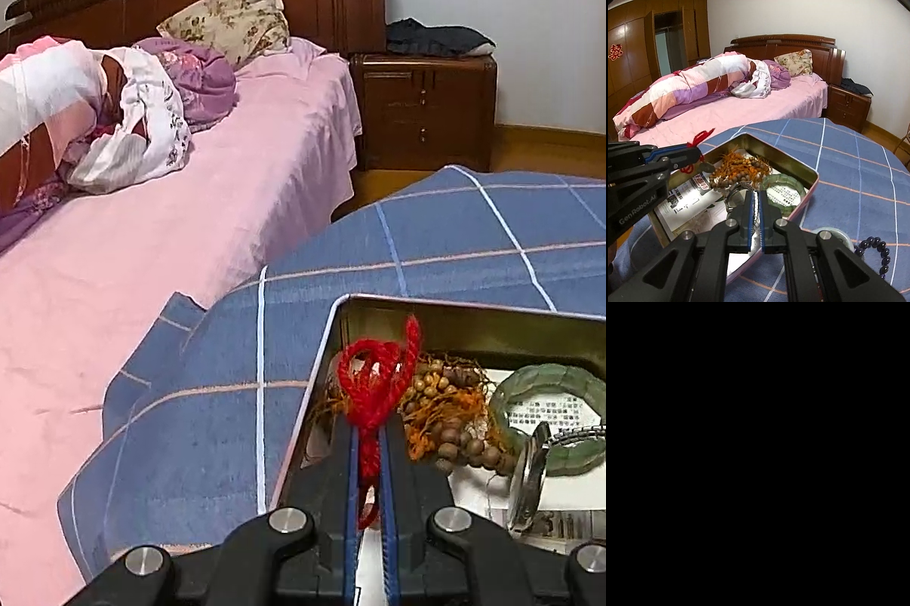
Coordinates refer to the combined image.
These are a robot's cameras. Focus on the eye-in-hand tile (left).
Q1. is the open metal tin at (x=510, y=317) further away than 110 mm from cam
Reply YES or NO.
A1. YES

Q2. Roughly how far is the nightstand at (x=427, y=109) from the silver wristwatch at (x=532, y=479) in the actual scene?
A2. 1666 mm

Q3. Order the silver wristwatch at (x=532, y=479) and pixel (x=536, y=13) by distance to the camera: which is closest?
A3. the silver wristwatch at (x=532, y=479)

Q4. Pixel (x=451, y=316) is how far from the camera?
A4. 221 mm

